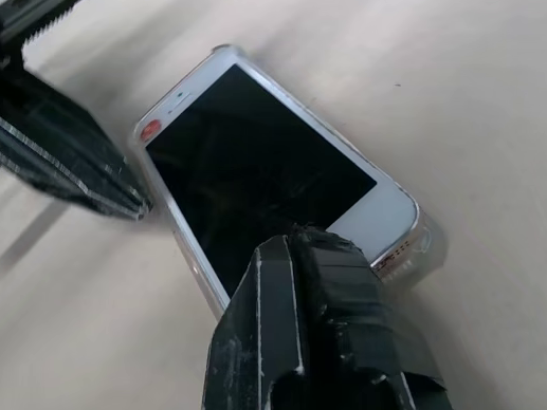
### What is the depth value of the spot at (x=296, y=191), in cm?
~11.6cm

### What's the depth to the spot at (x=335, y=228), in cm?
~10.6cm

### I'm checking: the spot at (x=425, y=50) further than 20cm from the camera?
No

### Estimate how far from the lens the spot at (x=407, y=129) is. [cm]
~12.4cm

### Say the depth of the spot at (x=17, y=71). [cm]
~13.0cm

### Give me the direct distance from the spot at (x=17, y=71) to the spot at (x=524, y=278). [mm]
~153mm

